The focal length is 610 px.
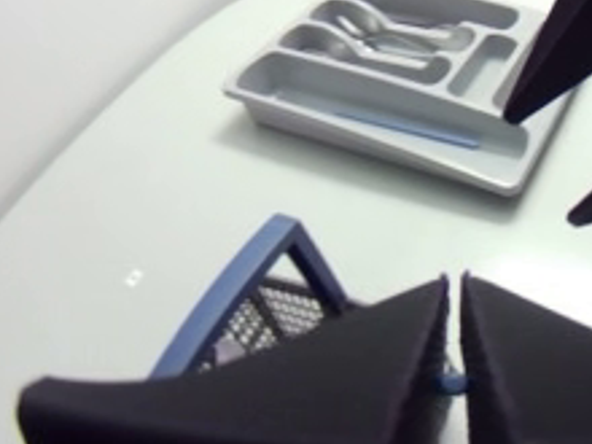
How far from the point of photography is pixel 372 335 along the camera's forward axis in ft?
0.25

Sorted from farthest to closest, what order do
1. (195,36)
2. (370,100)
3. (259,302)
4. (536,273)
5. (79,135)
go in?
(195,36) → (79,135) → (370,100) → (536,273) → (259,302)

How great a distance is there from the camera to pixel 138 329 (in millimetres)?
575

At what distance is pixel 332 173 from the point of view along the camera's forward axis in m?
0.64

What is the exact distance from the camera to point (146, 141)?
0.76 metres

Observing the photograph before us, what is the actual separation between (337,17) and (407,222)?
34.4cm

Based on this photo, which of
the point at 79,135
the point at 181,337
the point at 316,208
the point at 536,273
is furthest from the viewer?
the point at 79,135

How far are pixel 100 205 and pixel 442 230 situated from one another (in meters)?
0.40

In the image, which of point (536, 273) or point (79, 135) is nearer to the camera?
point (536, 273)

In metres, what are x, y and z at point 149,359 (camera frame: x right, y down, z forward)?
(-0.140, 0.127, 0.549)

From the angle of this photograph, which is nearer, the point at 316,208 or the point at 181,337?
the point at 181,337

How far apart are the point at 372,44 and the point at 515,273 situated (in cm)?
39.0

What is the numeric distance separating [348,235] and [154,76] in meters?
0.44

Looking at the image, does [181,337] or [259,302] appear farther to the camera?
[259,302]

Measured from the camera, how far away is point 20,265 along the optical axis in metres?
0.68

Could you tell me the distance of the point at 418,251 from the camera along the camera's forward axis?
0.54 m

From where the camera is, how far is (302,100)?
2.390ft

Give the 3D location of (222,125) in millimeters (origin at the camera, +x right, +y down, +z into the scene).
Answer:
(-93, -116, 745)

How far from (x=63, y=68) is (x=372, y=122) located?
0.44m

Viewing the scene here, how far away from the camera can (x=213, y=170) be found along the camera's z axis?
0.69 m

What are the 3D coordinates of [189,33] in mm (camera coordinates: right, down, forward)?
(-177, -287, 924)

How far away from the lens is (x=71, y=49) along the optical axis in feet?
2.58

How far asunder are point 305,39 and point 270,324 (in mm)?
434
